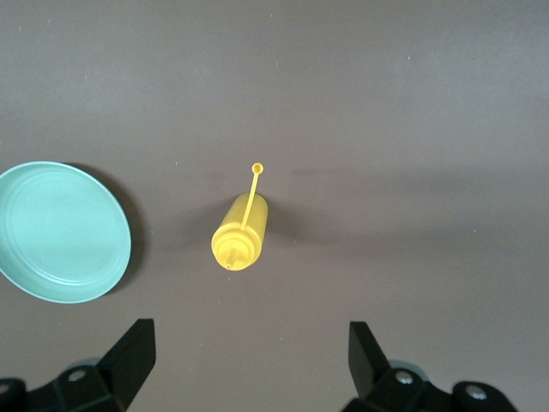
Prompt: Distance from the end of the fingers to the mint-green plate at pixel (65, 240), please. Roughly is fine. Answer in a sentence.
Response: Measured at the fingertips, my distance to the mint-green plate at pixel (65, 240) is 0.41 metres.

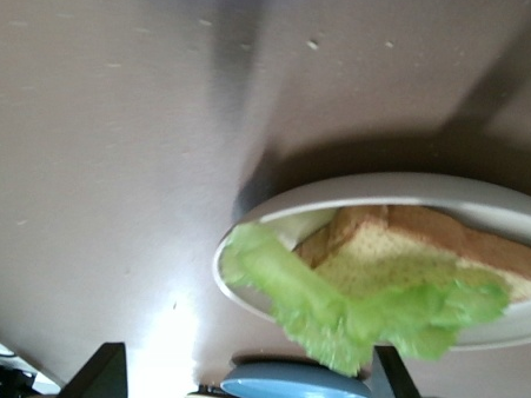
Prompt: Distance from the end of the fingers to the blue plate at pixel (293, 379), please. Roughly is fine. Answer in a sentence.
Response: Measured at the fingertips, my distance to the blue plate at pixel (293, 379) is 0.37 metres.

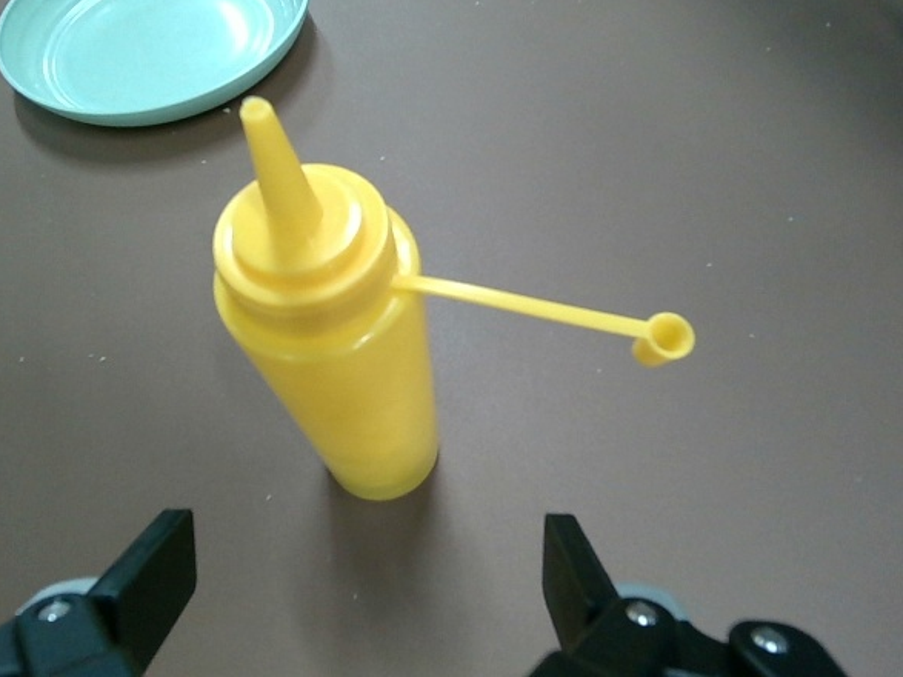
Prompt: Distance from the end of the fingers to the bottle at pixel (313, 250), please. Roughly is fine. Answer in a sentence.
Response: Measured at the fingertips, my distance to the bottle at pixel (313, 250) is 0.09 metres.

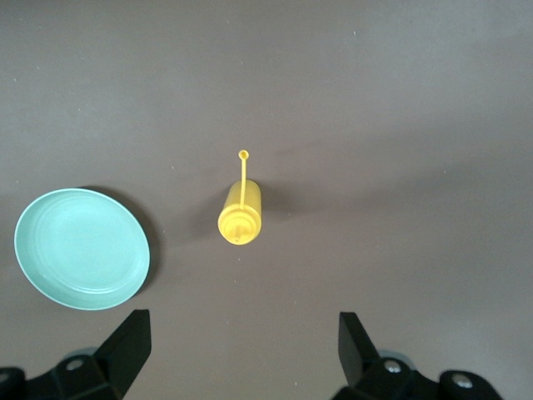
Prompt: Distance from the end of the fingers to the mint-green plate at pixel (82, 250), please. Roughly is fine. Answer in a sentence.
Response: Measured at the fingertips, my distance to the mint-green plate at pixel (82, 250) is 0.44 metres.

